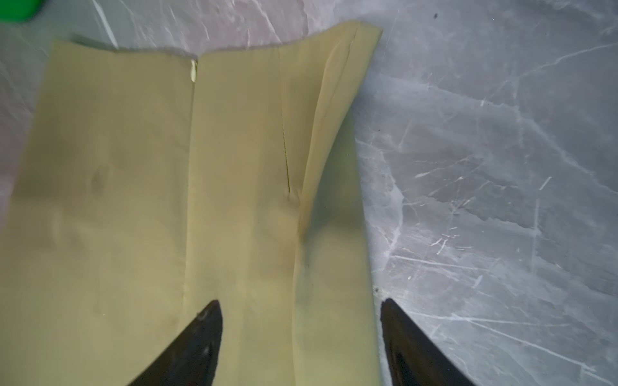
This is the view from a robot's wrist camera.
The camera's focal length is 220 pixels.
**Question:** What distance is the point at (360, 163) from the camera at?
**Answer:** 177 mm.

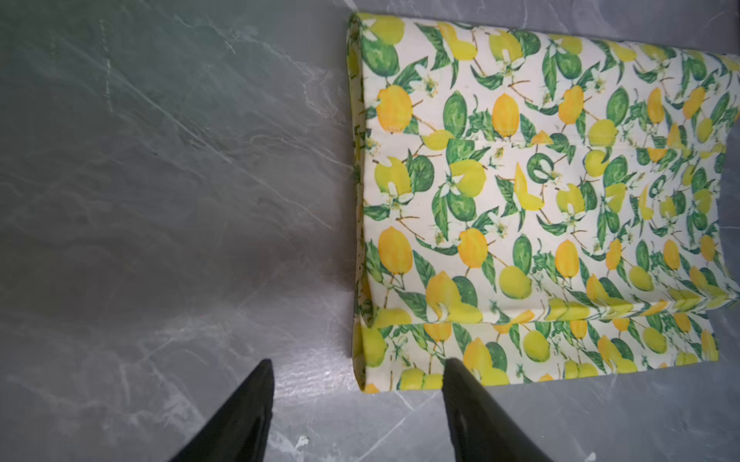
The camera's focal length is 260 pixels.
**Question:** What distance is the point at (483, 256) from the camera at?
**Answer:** 162 mm.

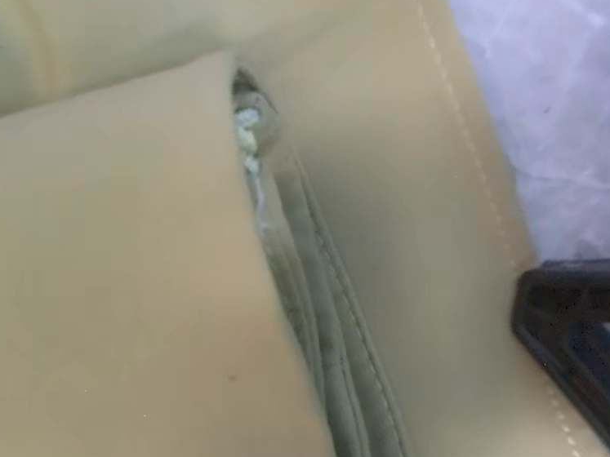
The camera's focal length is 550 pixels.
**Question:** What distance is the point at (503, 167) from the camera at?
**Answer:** 128 mm.

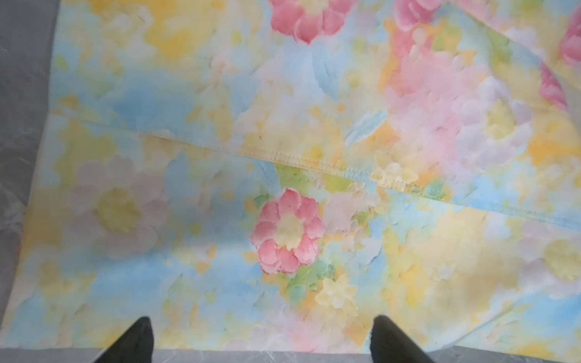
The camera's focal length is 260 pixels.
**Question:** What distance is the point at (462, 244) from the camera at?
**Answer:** 183 mm.

